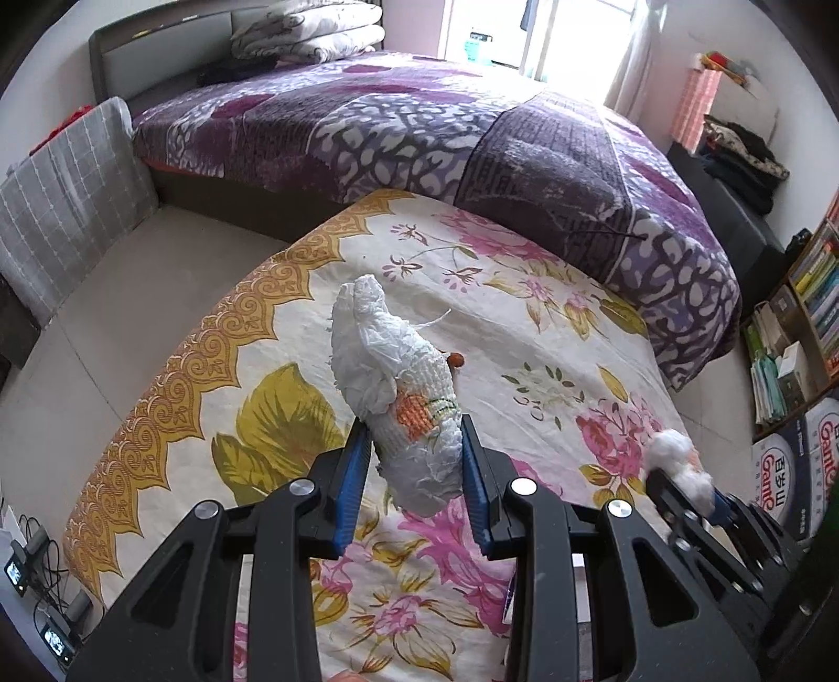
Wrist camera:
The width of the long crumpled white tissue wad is 1.4 inches.
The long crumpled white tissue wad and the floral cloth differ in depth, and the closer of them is the long crumpled white tissue wad.
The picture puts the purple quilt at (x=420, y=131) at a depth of 17.0 inches.
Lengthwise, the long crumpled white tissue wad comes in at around 3.2 inches.
